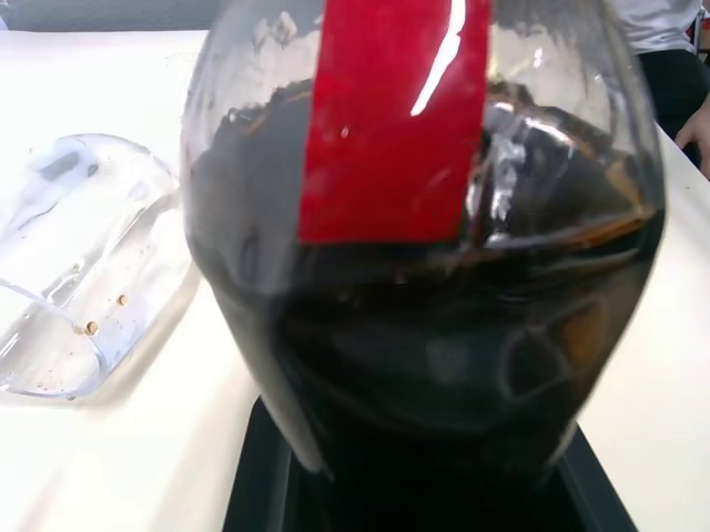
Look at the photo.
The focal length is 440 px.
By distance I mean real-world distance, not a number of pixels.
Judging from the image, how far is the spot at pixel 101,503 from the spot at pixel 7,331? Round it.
The distance is about 9cm.
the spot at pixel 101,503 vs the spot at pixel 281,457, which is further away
That would be the spot at pixel 101,503.
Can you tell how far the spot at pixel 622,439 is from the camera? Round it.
Looks like 13cm.
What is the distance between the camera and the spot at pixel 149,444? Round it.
That's 13cm.
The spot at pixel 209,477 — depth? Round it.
Maybe 13cm.
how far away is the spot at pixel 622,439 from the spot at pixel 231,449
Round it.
Just about 12cm.
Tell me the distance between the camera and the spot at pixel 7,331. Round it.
I'd estimate 17cm.
